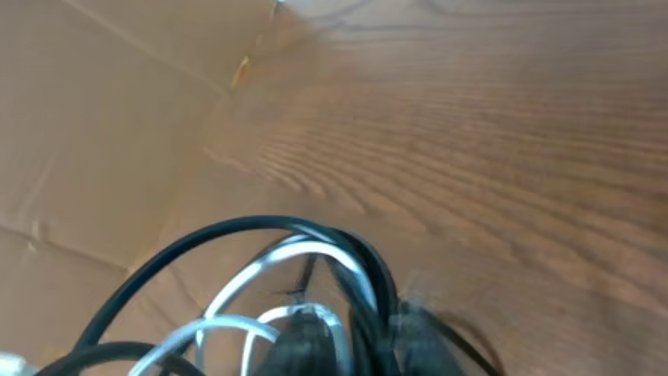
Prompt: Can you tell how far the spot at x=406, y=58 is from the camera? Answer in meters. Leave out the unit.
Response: 0.52

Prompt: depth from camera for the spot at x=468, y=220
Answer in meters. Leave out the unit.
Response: 0.36

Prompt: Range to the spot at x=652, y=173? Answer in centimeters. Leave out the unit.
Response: 27

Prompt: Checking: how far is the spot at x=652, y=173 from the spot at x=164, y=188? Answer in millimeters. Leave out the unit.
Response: 850

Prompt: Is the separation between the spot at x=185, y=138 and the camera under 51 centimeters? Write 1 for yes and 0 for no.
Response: 0

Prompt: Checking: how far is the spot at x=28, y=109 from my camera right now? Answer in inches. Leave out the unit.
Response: 32

